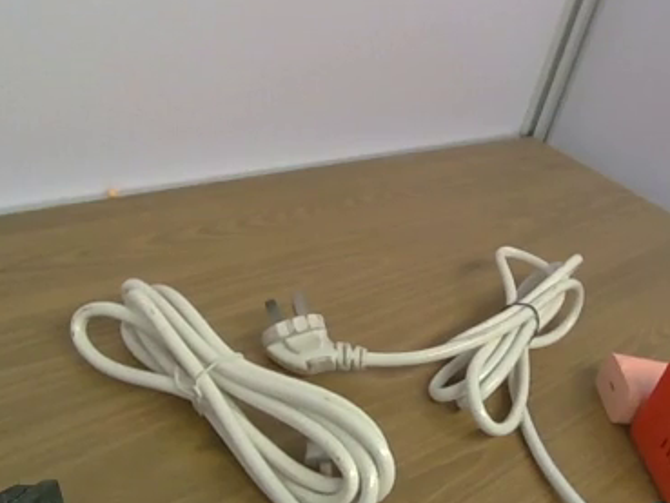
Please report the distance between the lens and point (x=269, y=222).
~52 cm.
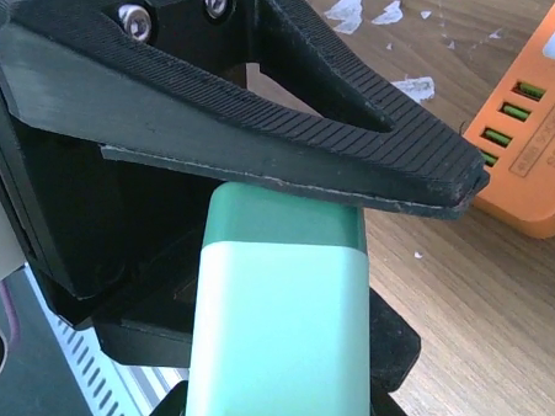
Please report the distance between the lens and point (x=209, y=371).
~7 cm.
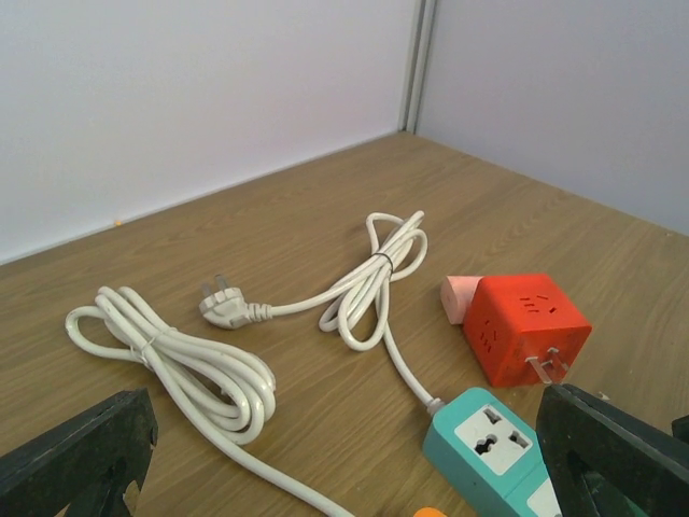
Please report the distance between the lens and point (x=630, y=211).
~58 cm.
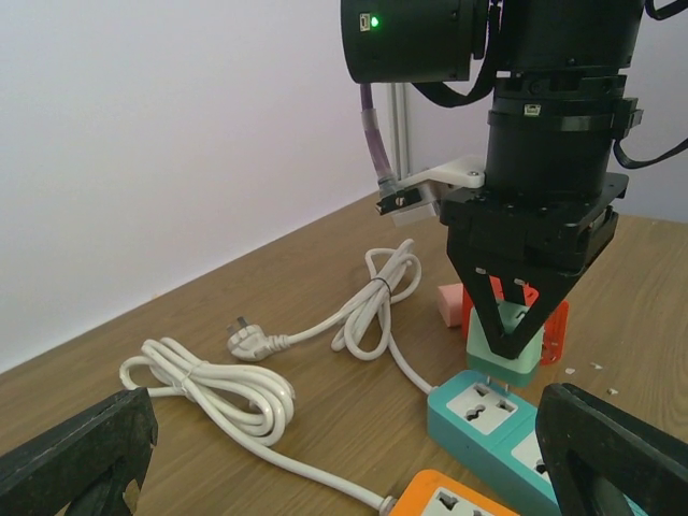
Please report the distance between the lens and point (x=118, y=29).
~44 cm.
